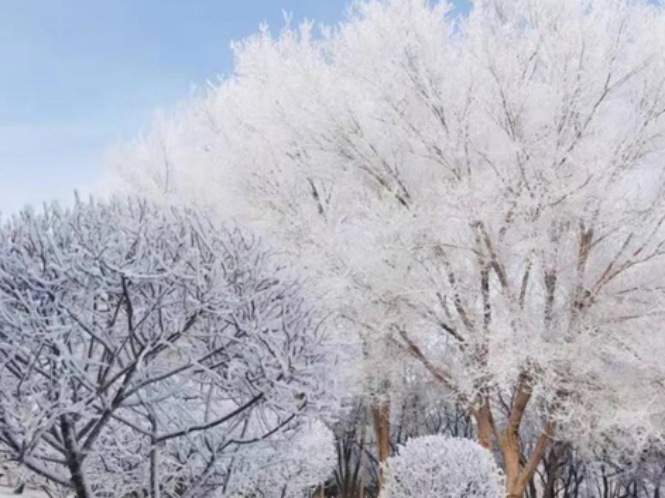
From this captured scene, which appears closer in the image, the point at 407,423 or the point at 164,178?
the point at 164,178

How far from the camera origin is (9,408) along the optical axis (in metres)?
3.71

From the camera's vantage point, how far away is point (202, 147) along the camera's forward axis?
57.1 feet

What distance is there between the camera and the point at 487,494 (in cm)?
697

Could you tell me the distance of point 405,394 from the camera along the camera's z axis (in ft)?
55.6

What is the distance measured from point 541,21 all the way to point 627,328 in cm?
531

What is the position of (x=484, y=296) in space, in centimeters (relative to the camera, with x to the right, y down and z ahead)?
(266, 84, 1333)

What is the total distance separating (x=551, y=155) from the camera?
12182 mm

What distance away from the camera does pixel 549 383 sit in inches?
463

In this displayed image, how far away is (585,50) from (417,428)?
12.8 m

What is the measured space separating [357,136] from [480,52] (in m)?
2.55

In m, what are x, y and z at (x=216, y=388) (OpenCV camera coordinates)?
(-0.77, 0.93, 5.14)

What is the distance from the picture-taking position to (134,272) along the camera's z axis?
379cm

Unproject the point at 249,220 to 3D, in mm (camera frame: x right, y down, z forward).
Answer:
(-1496, -508, 13815)

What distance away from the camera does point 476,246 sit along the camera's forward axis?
1296 cm

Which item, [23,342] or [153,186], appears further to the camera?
[153,186]

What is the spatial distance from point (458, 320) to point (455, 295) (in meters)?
0.84

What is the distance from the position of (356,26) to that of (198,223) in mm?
10443

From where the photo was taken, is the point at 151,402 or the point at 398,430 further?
the point at 398,430

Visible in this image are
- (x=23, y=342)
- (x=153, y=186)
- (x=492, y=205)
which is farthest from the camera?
(x=153, y=186)

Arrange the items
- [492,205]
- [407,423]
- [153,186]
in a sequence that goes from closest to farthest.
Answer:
[492,205] < [153,186] < [407,423]

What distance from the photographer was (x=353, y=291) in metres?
13.0

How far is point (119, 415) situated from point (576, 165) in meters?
9.13
